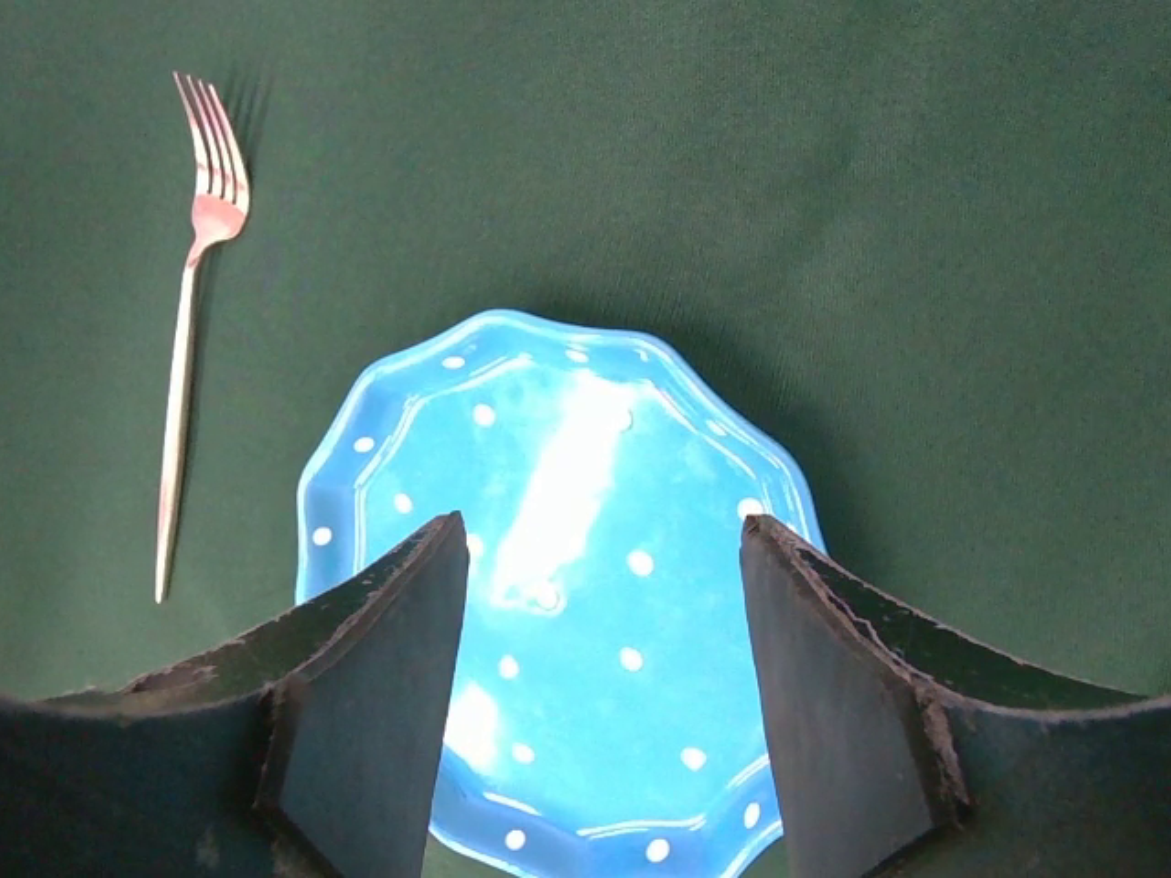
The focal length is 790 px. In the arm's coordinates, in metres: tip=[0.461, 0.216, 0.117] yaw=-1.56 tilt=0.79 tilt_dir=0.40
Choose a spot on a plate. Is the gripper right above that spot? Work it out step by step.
Plate: at (542, 425)
Spot straight below the gripper: (715, 451)
Offset right in the image ≈ -0.058 m
Offset up in the image ≈ 0.005 m
Image right, in the arm's axes = (cos(yaw), sin(yaw)) = (cos(-1.56), sin(-1.56)) = (0.011, -1.000)
Image up, in the arm's axes = (-sin(yaw), cos(yaw)) = (1.000, 0.011)
Move = offset right × image right + offset up × image up = -0.058 × (0.011, -1.000) + 0.005 × (1.000, 0.011) = (0.004, 0.058) m
Target = tip + move = (0.461, 0.216) + (0.004, 0.058) = (0.465, 0.274) m
Length of the move = √(0.004² + 0.058²) = 0.058 m
Lined up (within 0.02 m)? 0.058 ≥ 0.02, so no
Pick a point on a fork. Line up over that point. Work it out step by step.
Fork: at (218, 211)
Spot straight below the gripper: (715, 451)
Offset right in the image ≈ -0.195 m
Offset up in the image ≈ 0.078 m
Image right, in the arm's axes = (cos(yaw), sin(yaw)) = (cos(-1.56), sin(-1.56)) = (0.011, -1.000)
Image up, in the arm's axes = (-sin(yaw), cos(yaw)) = (1.000, 0.011)
Move = offset right × image right + offset up × image up = -0.195 × (0.011, -1.000) + 0.078 × (1.000, 0.011) = (0.076, 0.196) m
Target = tip + move = (0.461, 0.216) + (0.076, 0.196) = (0.537, 0.412) m
Length of the move = √(0.076² + 0.196²) = 0.210 m
Already lined up (within 0.02 m)? 0.210 ≥ 0.02, so no
